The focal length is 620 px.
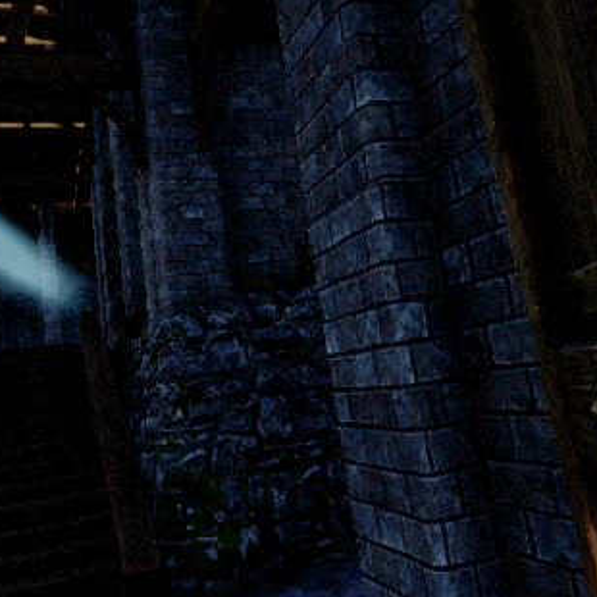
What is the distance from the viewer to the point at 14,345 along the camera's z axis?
2932 cm

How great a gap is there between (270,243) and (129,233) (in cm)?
399

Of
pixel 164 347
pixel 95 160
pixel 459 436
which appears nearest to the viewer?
pixel 459 436

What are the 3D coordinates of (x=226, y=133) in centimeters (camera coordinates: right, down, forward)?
(-107, -241, 866)

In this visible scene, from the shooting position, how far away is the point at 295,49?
3.56 metres

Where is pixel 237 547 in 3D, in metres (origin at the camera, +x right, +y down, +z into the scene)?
(-0.69, 2.67, 6.95)

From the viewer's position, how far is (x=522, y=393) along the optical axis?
259 centimetres

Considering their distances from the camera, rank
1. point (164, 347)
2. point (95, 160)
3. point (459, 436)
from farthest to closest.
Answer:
point (95, 160) > point (164, 347) > point (459, 436)

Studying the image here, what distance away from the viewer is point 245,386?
7.59 m

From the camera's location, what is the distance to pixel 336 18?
10.1 ft

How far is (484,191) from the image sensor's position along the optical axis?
2.65m

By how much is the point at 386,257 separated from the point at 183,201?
5.54 metres

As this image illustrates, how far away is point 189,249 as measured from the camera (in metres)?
7.90

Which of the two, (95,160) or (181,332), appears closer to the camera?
(181,332)

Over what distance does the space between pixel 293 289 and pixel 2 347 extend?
969 inches

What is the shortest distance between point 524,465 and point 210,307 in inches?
221

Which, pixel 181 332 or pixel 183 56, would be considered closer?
pixel 181 332

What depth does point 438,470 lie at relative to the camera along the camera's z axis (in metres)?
2.79

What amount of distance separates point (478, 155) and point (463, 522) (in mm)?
1572

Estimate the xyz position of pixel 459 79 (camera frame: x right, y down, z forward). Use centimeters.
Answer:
(70, -98, 271)

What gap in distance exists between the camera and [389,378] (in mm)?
2935

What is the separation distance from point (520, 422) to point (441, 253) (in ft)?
2.72
